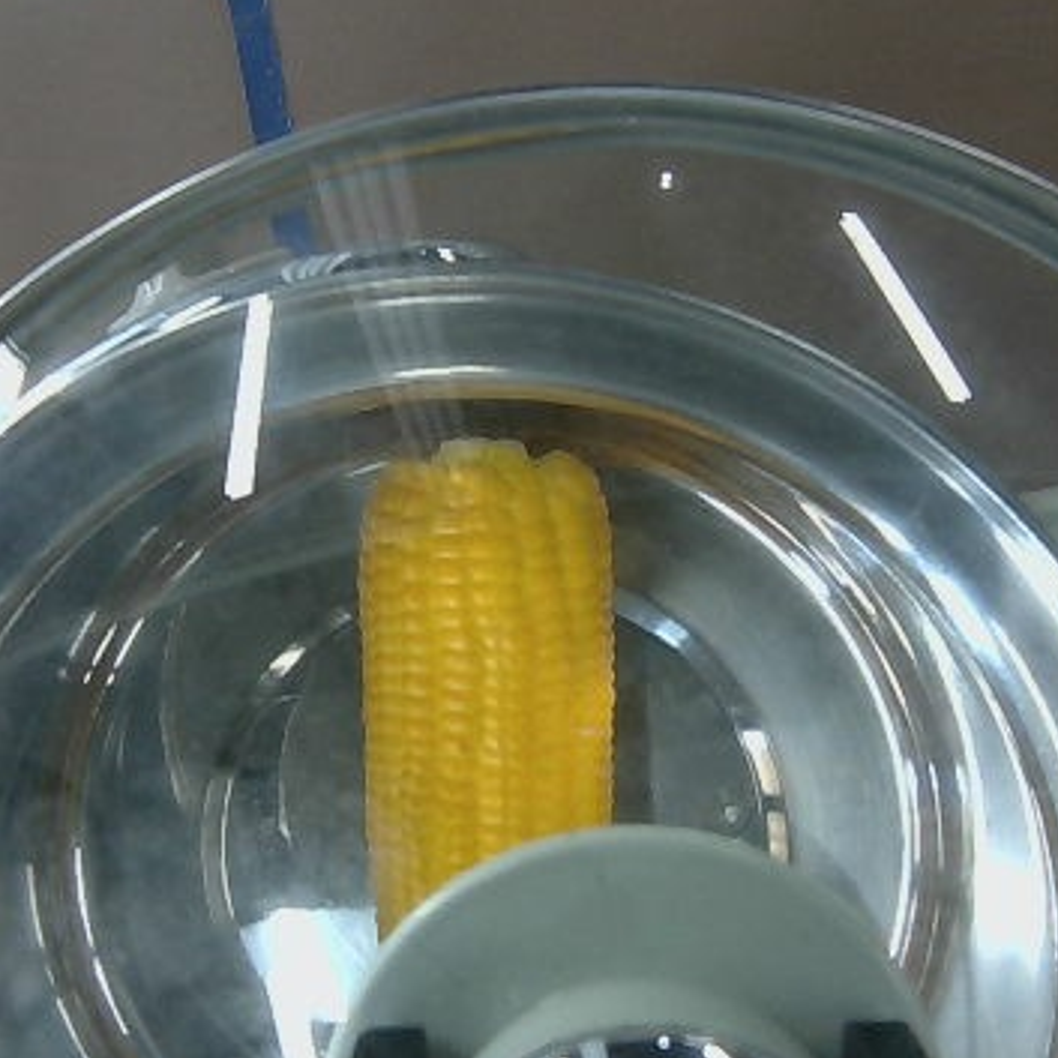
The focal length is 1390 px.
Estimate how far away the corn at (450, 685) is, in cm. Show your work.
Physical size ≈ 4.9 cm
Opposite edges: (362, 688), (611, 680)
Apparent size = √((611 - 362)² + (688 - 680)²) = 249 px
Depth = focal length · physical size / apparent size = 1390 · 4.9 / 249 = 27.4 cm
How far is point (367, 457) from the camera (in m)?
0.26
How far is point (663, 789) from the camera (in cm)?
32.2
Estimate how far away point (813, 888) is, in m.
0.16
